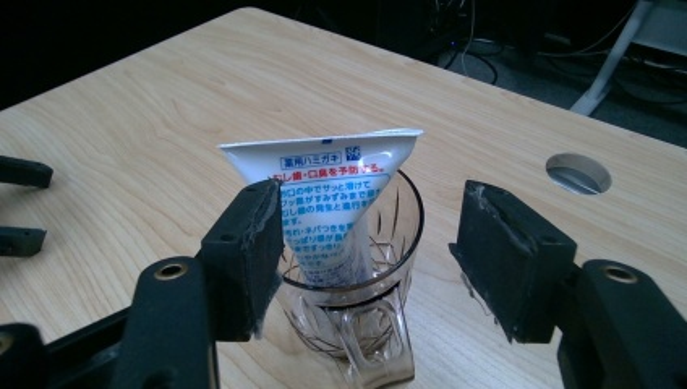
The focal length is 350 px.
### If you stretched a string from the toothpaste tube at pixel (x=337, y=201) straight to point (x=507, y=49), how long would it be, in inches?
74.3 inches

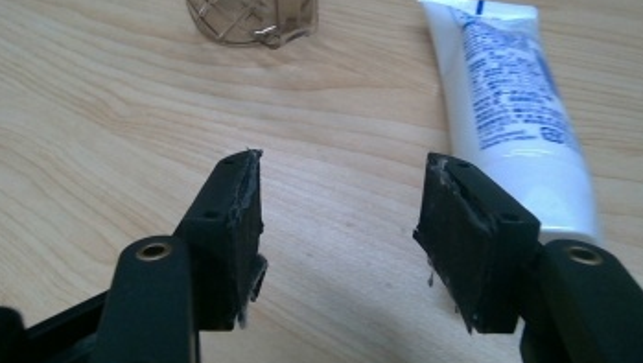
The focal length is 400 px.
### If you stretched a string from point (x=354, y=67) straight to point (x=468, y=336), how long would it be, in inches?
5.3 inches

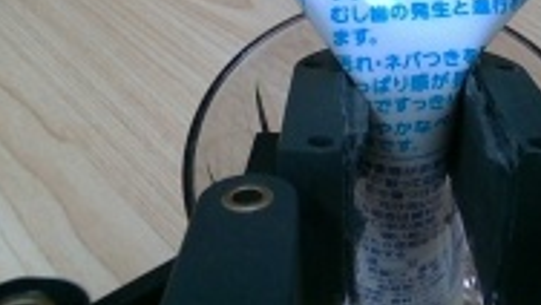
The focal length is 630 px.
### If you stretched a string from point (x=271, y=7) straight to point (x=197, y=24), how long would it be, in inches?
1.3 inches

